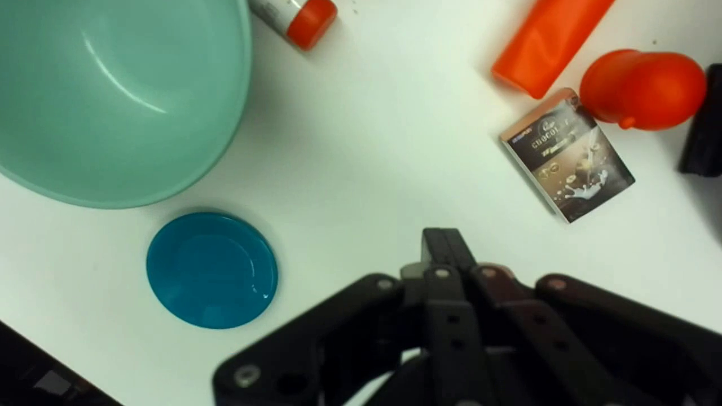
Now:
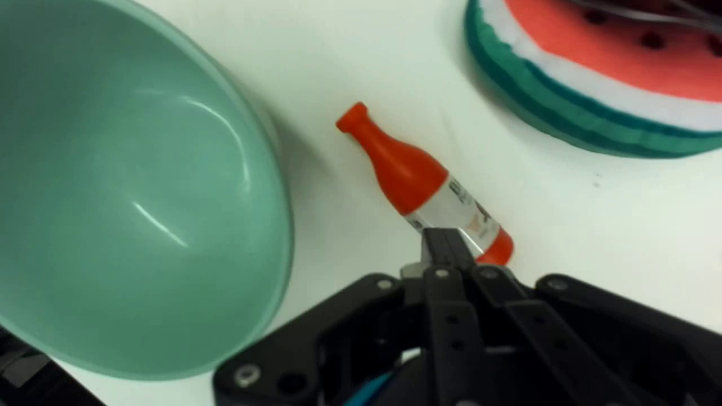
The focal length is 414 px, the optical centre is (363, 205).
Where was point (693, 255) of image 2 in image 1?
[441, 66]
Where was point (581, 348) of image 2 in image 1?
on the gripper
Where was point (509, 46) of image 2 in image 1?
out of view
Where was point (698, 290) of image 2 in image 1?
[454, 99]
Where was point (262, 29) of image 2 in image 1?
out of view
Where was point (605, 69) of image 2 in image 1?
out of view
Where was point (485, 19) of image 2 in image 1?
out of view
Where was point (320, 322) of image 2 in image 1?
on the gripper
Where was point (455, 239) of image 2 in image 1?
on the gripper
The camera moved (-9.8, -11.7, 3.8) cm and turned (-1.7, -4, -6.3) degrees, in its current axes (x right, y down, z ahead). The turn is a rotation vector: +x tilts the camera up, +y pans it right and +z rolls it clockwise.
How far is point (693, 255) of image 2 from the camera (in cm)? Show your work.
Match in image 1: (441, 66)
Lens distortion: small
Corrected for the turn = (441, 66) rotated by (1.7, 4, 6.3) degrees = (488, 61)
Shift in x = 488 - 693 = -205 px
Pixels from centre = 488 - 363 = 125 px
Depth = (focal length * move right - pixels from centre * move ahead) / shift = (414 * (-9.8) - 125 * 3.8) / (-205) = (-4057.2 - 475) / (-205) = -4532.2 / (-205) = 22.1 cm
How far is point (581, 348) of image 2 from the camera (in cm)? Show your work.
Match in image 1: it moves with the camera, so can't triangulate
Depth by eye: about 8.8 cm
